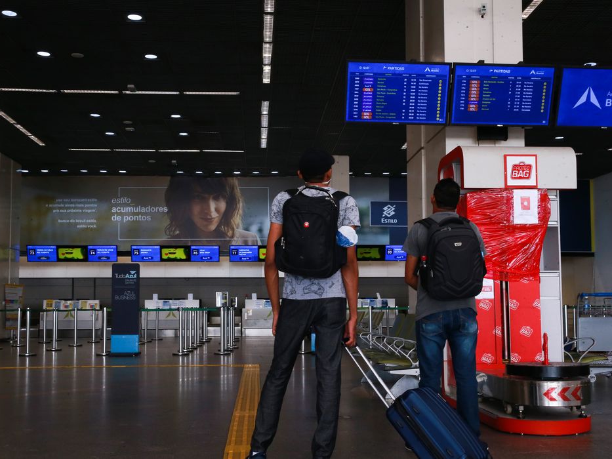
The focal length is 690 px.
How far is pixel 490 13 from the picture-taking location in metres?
6.52

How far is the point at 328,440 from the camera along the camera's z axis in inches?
131

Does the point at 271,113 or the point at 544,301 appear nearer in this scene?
the point at 544,301

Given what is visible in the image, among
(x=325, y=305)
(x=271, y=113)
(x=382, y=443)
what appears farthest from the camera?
(x=271, y=113)

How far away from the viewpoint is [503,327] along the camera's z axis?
5806 mm

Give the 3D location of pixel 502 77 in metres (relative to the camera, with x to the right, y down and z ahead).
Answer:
(1.81, -1.41, 6.33)

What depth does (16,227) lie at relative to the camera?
59.1 ft

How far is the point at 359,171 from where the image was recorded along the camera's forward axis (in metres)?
19.5

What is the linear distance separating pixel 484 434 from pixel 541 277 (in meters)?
1.76

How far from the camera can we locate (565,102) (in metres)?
6.56

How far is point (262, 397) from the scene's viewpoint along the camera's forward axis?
345cm

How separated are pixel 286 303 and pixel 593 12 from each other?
282 inches

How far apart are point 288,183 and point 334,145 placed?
13.4 feet

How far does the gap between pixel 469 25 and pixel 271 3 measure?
9.33 ft

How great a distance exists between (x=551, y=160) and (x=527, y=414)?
7.05ft

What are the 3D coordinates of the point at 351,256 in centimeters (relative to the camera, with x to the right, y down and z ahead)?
(23, 13, 349)

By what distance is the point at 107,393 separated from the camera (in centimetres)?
720

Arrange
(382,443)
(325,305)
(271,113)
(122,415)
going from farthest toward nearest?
(271,113)
(122,415)
(382,443)
(325,305)

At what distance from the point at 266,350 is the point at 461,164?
8.39 meters

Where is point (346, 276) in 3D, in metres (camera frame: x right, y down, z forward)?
(0.21, 0.24, 3.51)

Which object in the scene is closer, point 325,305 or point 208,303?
point 325,305

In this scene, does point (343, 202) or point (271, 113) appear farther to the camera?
point (271, 113)

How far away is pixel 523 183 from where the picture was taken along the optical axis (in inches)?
228
